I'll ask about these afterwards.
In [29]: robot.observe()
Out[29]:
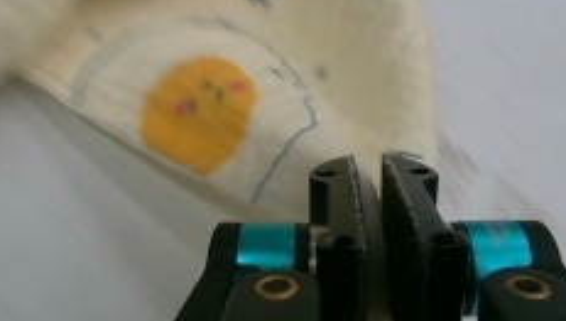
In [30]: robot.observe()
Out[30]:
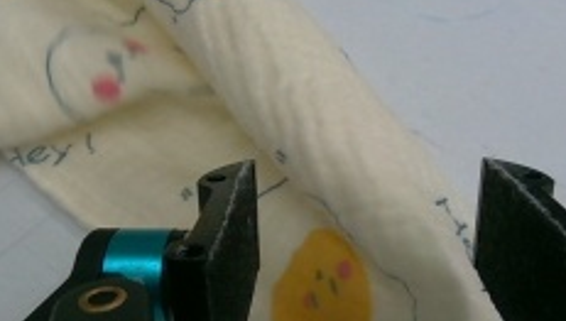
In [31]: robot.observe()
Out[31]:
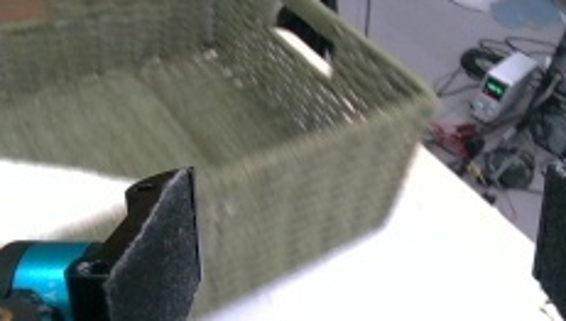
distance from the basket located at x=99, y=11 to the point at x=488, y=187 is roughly one hundred twenty-two centimetres
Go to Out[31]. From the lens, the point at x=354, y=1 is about two hundred fourteen centimetres away.
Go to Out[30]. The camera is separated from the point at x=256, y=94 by twelve centimetres.
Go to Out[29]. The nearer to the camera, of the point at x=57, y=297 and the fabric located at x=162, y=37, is the point at x=57, y=297.
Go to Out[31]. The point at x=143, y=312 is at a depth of eight centimetres.
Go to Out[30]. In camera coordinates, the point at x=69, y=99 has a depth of seventeen centimetres.
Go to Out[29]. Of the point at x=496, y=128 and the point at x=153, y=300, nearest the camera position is the point at x=153, y=300.
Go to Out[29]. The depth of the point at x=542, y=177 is seventeen centimetres.
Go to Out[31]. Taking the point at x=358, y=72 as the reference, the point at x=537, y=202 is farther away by one hundred four centimetres.
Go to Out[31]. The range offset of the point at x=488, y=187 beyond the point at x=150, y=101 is ninety-six centimetres.
